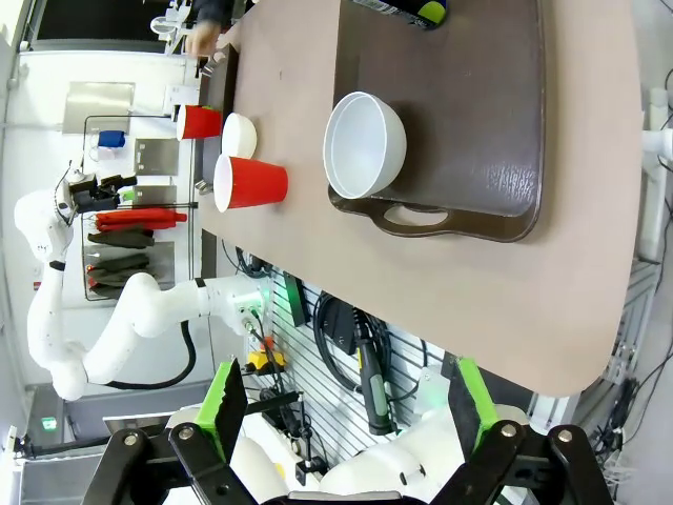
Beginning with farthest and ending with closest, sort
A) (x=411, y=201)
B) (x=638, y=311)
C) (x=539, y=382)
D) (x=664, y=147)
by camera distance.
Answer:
1. (x=638, y=311)
2. (x=664, y=147)
3. (x=411, y=201)
4. (x=539, y=382)

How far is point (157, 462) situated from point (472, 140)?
13.26 inches

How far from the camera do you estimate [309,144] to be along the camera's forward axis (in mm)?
568

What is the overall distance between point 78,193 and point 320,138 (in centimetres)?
62.3

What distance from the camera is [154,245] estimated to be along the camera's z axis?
12.088ft

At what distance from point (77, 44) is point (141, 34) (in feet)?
2.17

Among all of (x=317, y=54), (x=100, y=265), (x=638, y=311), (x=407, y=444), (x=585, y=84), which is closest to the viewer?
(x=585, y=84)

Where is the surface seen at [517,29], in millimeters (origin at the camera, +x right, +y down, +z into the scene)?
(153, -201, 265)

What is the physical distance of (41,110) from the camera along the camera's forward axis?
8.509 feet

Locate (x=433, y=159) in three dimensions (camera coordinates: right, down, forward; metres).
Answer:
(0.092, -0.101, 0.365)

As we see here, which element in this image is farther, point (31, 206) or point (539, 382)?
point (31, 206)

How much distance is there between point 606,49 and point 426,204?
23.0cm

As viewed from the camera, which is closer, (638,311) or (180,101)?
(638,311)

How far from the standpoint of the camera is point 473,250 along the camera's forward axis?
1.110 feet

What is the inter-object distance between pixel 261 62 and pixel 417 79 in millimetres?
477

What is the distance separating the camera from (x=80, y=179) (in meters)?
0.75

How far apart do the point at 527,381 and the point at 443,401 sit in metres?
0.28

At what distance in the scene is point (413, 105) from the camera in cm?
37.9

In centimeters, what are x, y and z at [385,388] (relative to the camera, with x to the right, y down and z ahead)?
(7.8, 22.8, 65.4)

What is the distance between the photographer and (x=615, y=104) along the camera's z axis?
0.21m

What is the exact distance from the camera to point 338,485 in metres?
0.39

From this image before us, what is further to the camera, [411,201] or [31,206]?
[31,206]

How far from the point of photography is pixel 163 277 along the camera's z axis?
381.2 cm
